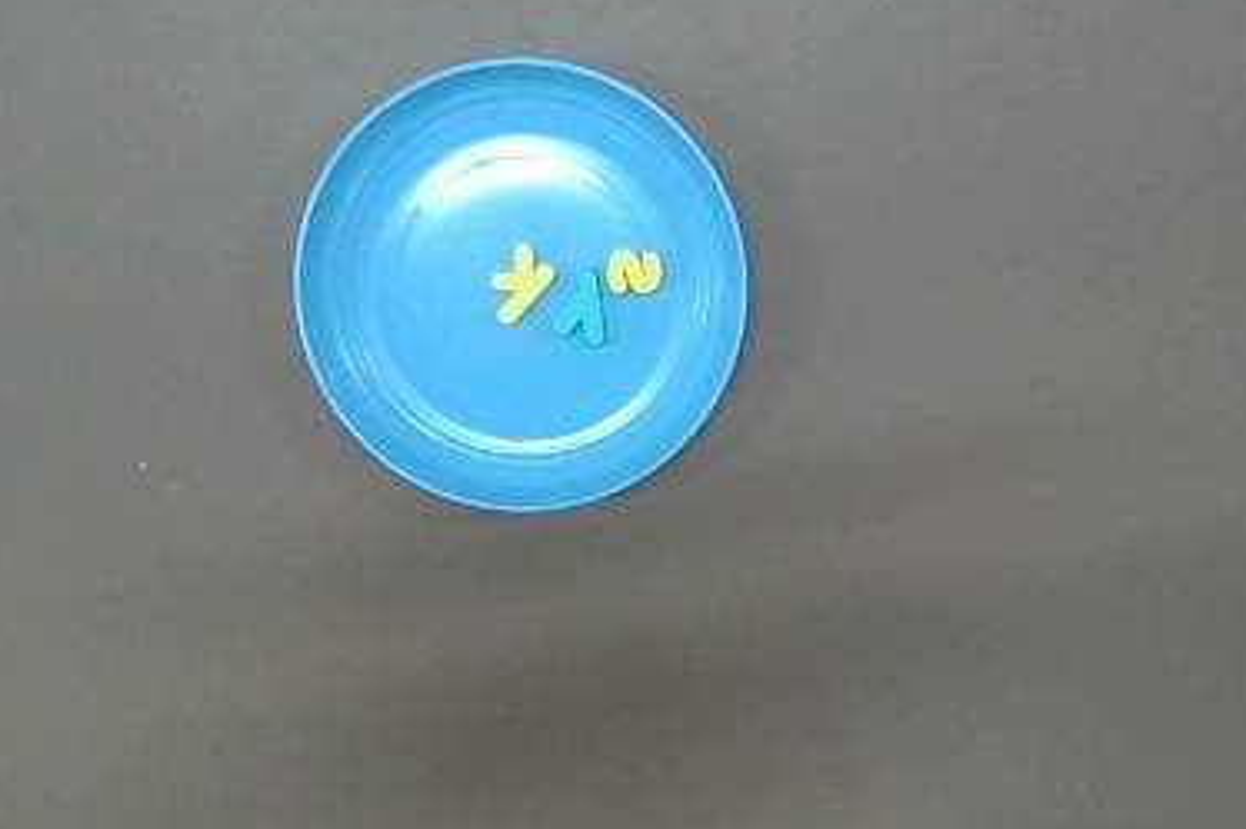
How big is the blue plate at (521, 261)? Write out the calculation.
Real span ≈ 19.8 cm
Edges: (361, 124), (681, 445)
Apparent span = √((681 - 361)² + (445 - 124)²) = 453 px
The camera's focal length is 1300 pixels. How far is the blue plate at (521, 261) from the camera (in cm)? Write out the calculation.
Depth = focal length × real span / apparent span = 1300 × 19.8 / 453 = 56.8 cm
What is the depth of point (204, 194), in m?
0.577
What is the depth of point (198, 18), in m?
0.562
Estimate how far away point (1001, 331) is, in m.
0.599
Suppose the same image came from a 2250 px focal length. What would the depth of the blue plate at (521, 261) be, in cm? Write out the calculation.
Depth = focal length × real span / apparent span = 2250 × 19.8 / 453 = 98.3 cm
